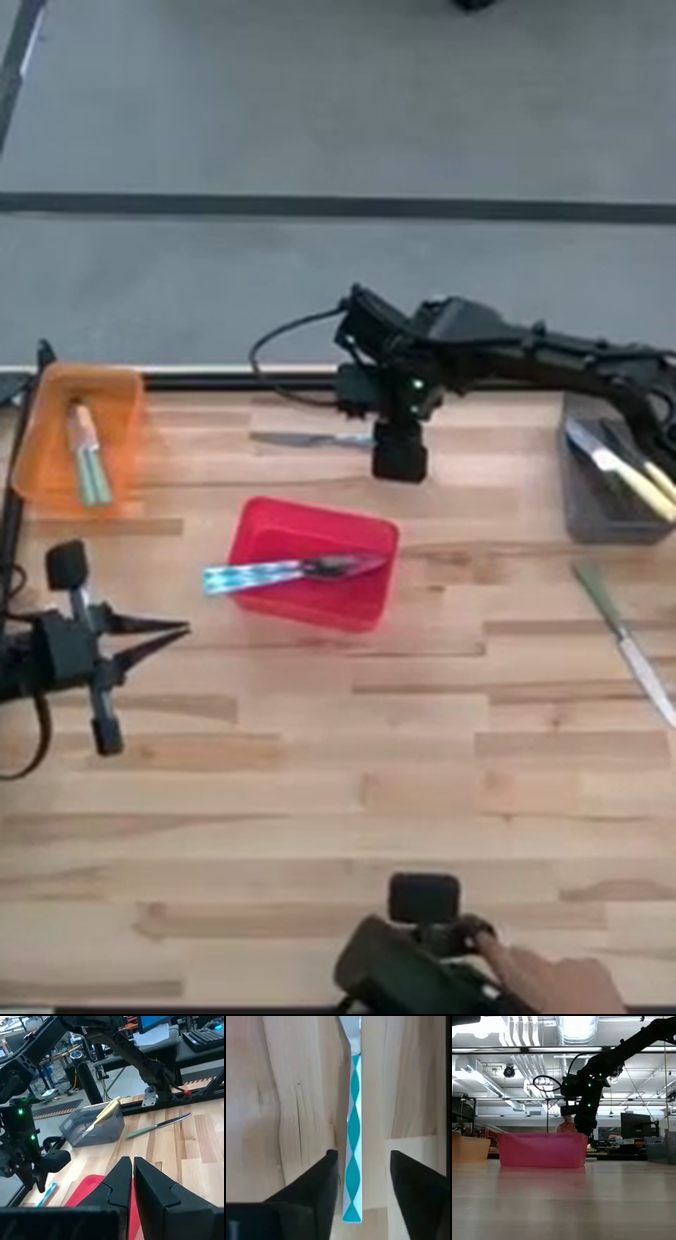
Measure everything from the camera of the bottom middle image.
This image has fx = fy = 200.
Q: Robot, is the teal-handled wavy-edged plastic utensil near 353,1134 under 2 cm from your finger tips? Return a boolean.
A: false
